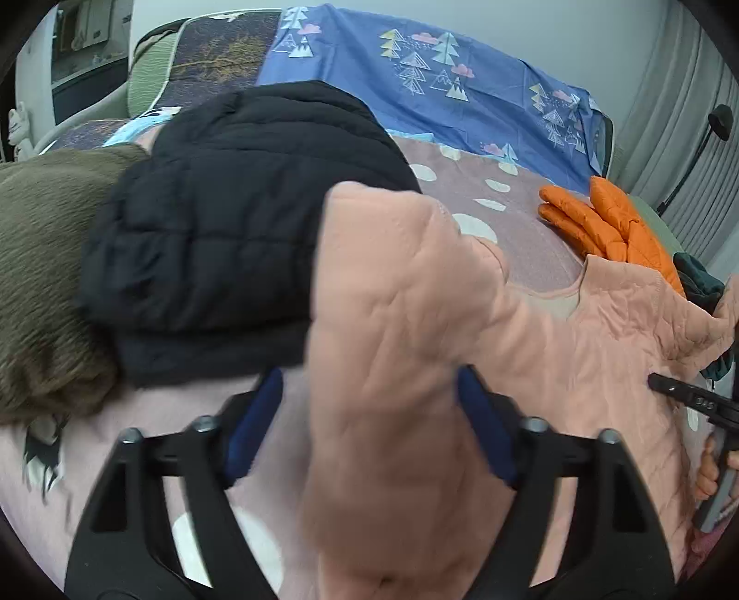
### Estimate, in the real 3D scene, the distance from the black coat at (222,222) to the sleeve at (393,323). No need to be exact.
About 4 inches, straight-line.

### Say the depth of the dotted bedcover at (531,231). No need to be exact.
Looks like 15 inches.

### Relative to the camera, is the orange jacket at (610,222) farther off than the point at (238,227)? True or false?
true

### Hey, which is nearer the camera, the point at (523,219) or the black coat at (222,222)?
I'd say the black coat at (222,222).

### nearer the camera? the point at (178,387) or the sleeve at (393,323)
Going with the sleeve at (393,323).

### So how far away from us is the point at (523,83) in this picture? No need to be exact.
Somewhere near 30 inches.

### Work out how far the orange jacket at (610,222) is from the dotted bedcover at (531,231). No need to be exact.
6 inches

